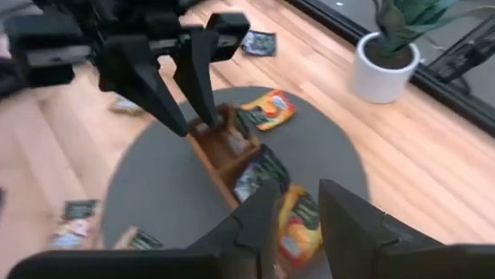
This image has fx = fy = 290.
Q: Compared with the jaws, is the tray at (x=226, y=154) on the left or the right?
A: left
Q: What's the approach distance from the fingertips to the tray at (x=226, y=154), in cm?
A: 30.1 centimeters
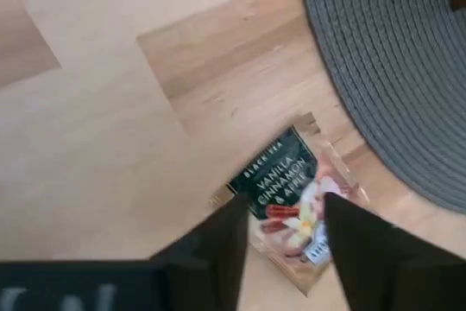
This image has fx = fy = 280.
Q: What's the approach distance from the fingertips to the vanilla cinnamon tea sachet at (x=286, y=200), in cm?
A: 2.7 centimeters
